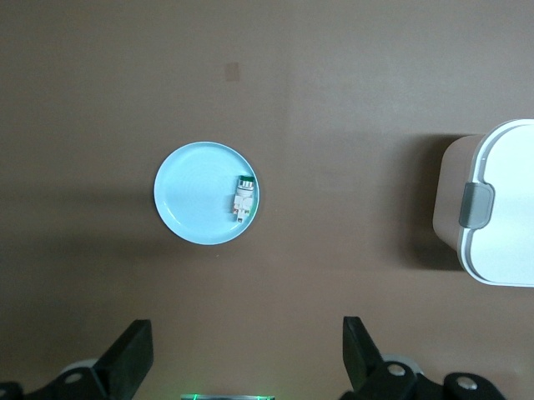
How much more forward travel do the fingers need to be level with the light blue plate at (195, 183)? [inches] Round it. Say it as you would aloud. Seventeen inches.
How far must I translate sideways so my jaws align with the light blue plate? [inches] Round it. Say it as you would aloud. Five inches left.
